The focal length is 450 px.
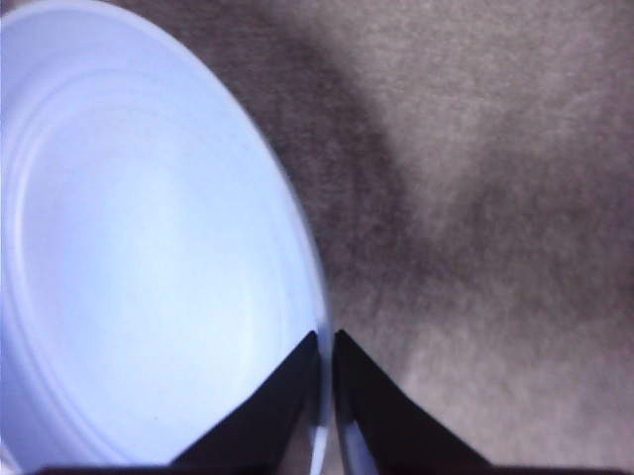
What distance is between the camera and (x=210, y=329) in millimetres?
154

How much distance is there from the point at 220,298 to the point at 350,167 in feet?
0.202

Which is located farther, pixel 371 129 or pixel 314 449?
pixel 371 129

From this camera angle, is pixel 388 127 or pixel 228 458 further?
pixel 388 127

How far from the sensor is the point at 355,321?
0.469 ft

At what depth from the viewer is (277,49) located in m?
0.141

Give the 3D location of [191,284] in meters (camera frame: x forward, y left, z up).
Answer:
(0.155, 0.046, -0.017)

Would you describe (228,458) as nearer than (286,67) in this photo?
Yes

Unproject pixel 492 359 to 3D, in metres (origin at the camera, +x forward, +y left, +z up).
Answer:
(0.126, -0.047, -0.035)

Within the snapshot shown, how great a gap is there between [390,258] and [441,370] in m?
0.036

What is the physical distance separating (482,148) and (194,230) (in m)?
0.094

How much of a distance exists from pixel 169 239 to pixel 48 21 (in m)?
0.077

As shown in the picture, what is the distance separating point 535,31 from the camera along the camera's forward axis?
4.35 inches

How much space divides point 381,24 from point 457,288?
7.7 cm

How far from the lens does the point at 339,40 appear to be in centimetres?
13.2

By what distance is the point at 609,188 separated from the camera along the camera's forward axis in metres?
0.109

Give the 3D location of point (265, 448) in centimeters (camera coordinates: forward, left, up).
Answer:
(6.9, 0.9, -3.2)

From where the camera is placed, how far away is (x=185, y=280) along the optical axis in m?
0.156

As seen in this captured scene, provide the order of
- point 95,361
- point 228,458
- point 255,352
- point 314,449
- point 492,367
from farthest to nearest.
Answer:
point 95,361
point 255,352
point 492,367
point 314,449
point 228,458

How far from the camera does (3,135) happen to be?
16.9 cm

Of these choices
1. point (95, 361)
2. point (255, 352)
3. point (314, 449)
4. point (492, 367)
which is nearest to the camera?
point (314, 449)

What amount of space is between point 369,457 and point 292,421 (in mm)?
15

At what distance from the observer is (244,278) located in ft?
0.478
